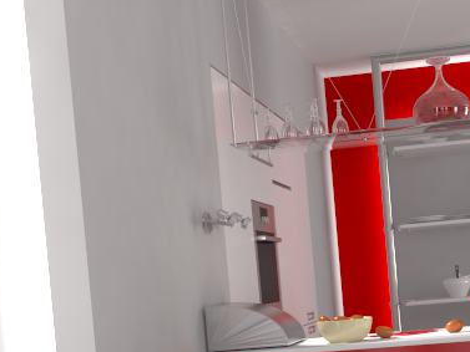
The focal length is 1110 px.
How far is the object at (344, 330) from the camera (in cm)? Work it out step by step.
Opposite edges: (318, 329), (371, 328)
Real span ≈ 19.4 cm
Apparent span = √((371 - 318)² + (329 - 328)²) = 53 px
Depth = focal length × real span / apparent span = 1110 × 19.4 / 53 = 406.3 cm
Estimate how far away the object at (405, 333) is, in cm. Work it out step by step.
Opposite edges: (367, 335), (443, 329)
Real span ≈ 29.5 cm
Apparent span = √((443 - 367)² + (335 - 329)²) = 76 px
Depth = focal length × real span / apparent span = 1110 × 29.5 / 76 = 430.9 cm
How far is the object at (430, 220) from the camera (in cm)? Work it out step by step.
Opposite edges: (410, 222), (448, 219)
Real span ≈ 25.8 cm
Apparent span = √((448 - 410)² + (222 - 219)²) = 38 px
Depth = focal length × real span / apparent span = 1110 × 25.8 / 38 = 753.6 cm
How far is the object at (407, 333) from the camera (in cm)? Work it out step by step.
Opposite edges: (366, 336), (438, 332)
Real span ≈ 27.6 cm
Apparent span = √((438 - 366)² + (336 - 332)²) = 72 px
Depth = focal length × real span / apparent span = 1110 × 27.6 / 72 = 425.5 cm
